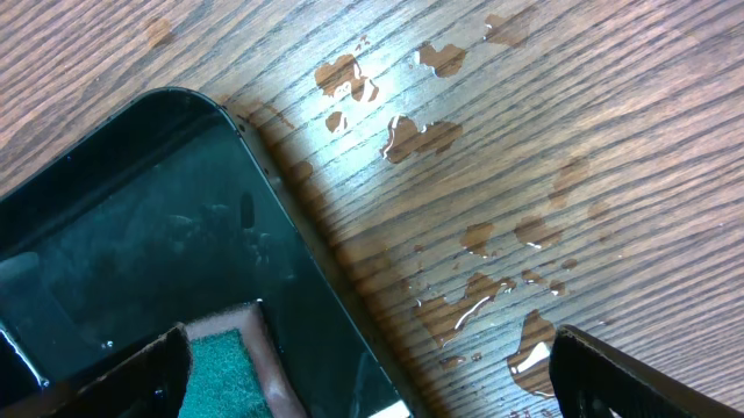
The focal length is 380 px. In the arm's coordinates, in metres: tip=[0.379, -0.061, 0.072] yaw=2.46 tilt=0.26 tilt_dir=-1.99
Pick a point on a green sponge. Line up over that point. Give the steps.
Green sponge: pixel (223, 389)
Where the gripper would land: (381, 253)
Gap right in the picture ~ -0.064 m
Gap up in the picture ~ -0.053 m
Picture right, in the arm's axes = (cos(yaw), sin(yaw)) = (cos(2.46), sin(2.46)) = (-0.777, 0.630)
Picture up, in the arm's axes = (-sin(yaw), cos(yaw)) = (-0.630, -0.777)
Move = gap right * picture right + gap up * picture up = -0.064 * (-0.777, 0.630) + (-0.053) * (-0.630, -0.777) = (0.083, 0.001) m
New position = tip + move = (0.379, -0.061) + (0.083, 0.001) = (0.462, -0.060) m
Length of the move = sqrt(0.083**2 + 0.001**2) = 0.083 m
Lined up before the move (within 0.02 m)? 0.083 >= 0.02, so no
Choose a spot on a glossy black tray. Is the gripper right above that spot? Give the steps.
Glossy black tray: pixel (158, 233)
Where the gripper would land: (381, 253)
Gap right in the picture ~ -0.105 m
Gap up in the picture ~ 0.006 m
Picture right, in the arm's axes = (cos(yaw), sin(yaw)) = (cos(2.46), sin(2.46)) = (-0.777, 0.630)
Picture up, in the arm's axes = (-sin(yaw), cos(yaw)) = (-0.630, -0.777)
Move = gap right * picture right + gap up * picture up = -0.105 * (-0.777, 0.630) + 0.006 * (-0.630, -0.777) = (0.078, -0.071) m
New position = tip + move = (0.379, -0.061) + (0.078, -0.071) = (0.457, -0.132) m
Length of the move = sqrt(0.078**2 + (-0.071)**2) = 0.105 m
Lined up (within 0.02 m)? 0.105 >= 0.02, so no
